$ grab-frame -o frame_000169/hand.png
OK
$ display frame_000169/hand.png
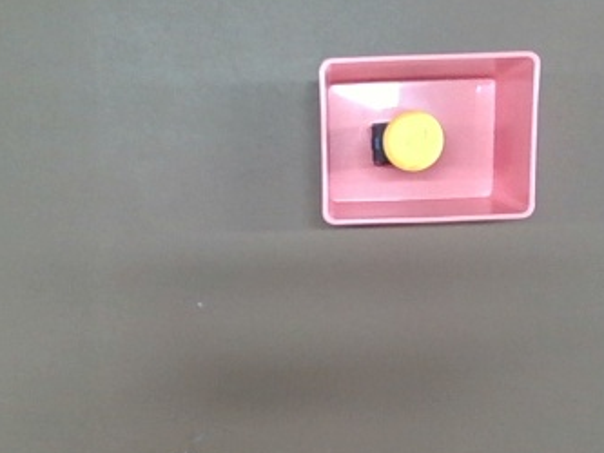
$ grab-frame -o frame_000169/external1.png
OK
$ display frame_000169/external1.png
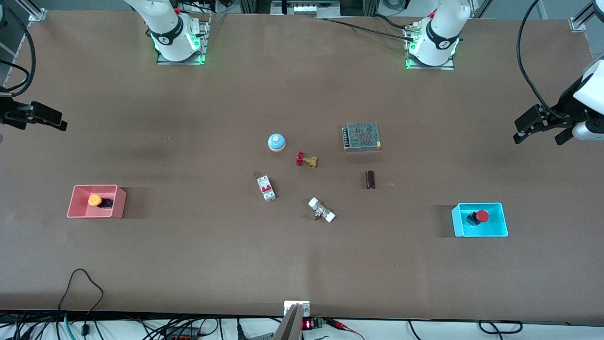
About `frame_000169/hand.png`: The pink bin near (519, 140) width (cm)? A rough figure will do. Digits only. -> 16
